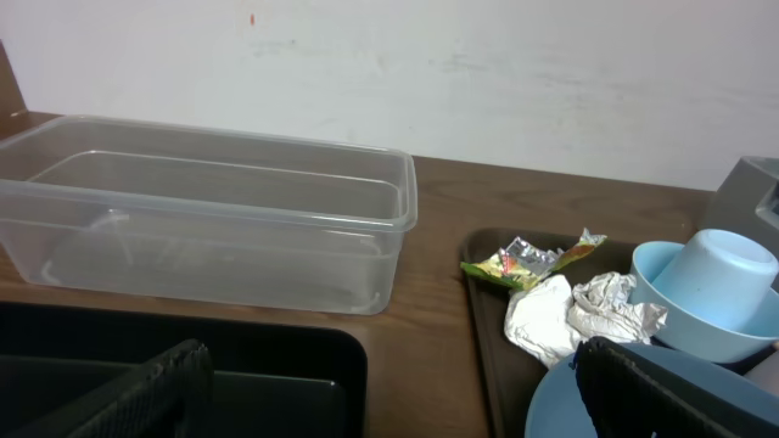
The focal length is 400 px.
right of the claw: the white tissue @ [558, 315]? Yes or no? Yes.
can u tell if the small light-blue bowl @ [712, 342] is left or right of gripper right
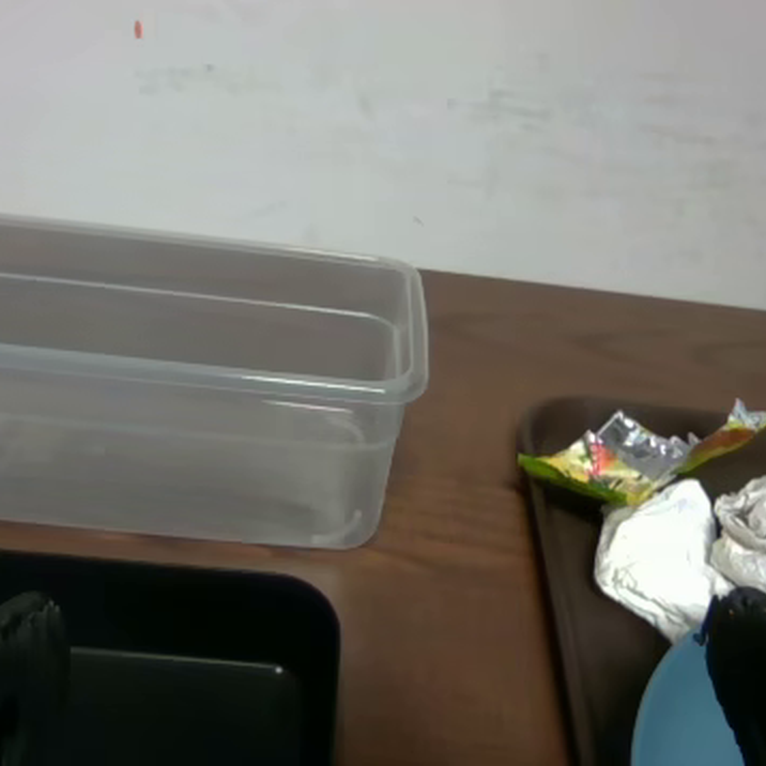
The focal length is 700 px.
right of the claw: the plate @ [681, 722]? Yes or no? Yes.
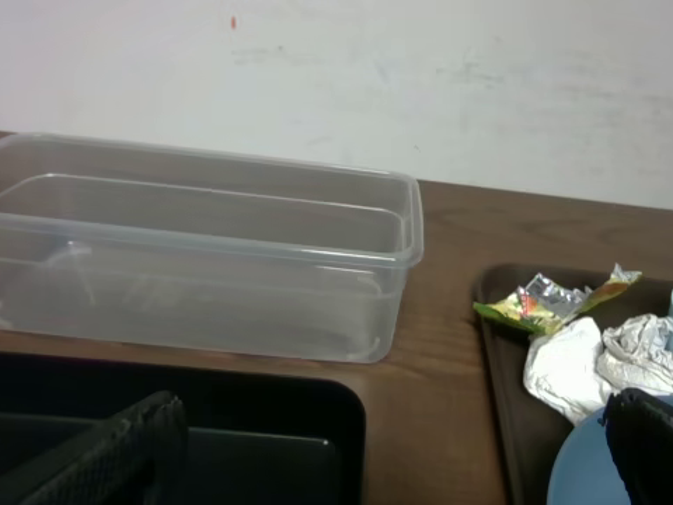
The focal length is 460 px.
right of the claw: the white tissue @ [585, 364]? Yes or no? Yes.
